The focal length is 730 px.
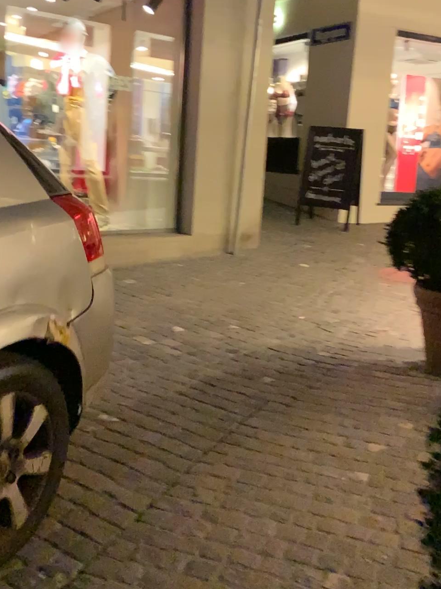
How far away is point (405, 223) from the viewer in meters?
3.77

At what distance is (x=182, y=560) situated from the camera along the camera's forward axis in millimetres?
2195

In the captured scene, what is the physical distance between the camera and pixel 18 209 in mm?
2064

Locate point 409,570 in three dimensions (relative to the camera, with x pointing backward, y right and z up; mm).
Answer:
(-2163, 553, -807)

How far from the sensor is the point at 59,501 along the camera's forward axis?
2.47 metres

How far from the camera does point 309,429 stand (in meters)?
3.19

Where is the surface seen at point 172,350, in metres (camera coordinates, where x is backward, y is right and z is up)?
(-4.21, -0.28, -0.32)

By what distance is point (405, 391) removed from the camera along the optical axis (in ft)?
11.9

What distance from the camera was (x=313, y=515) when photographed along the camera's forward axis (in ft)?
8.11

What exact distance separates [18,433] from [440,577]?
57.9 inches

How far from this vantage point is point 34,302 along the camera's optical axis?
2092mm

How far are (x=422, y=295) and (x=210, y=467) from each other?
1.60m

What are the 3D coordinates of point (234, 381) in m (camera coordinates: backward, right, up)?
(-3.76, 0.07, -0.45)

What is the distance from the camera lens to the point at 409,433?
3.17m
